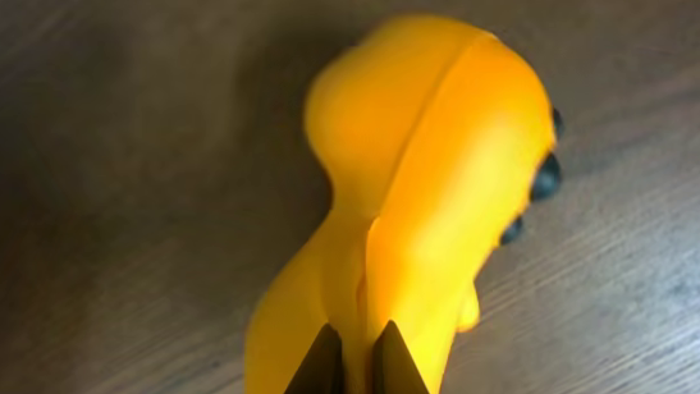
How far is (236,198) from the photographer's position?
0.175 meters

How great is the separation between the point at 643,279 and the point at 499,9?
117 mm

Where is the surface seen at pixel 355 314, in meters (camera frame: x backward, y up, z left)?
(-0.085, -0.024, -0.001)

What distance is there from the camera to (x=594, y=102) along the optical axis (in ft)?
0.516

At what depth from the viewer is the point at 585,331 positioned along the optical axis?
16.1cm

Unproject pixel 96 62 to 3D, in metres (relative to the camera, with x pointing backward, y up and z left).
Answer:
(-0.180, 0.060, 0.112)

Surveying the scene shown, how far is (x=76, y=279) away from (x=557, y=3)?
233 mm

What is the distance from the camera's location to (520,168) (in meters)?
0.108

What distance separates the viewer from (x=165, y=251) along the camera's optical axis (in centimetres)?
18.0

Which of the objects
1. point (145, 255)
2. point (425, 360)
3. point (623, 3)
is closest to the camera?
point (425, 360)

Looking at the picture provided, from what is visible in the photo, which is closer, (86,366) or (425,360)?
(425,360)

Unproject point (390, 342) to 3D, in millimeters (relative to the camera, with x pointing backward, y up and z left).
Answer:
(-81, -28, -8)

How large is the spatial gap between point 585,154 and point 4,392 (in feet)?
0.906

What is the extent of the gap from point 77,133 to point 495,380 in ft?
0.680

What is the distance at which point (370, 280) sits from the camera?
88mm

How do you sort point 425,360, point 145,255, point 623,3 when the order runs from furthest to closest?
1. point 145,255
2. point 623,3
3. point 425,360

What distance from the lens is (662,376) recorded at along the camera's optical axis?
159 millimetres

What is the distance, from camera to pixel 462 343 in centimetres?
16.7

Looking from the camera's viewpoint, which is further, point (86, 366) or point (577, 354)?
point (86, 366)

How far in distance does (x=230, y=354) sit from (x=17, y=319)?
10.4 centimetres

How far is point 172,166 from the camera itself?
0.178 metres

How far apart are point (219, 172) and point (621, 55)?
0.164m
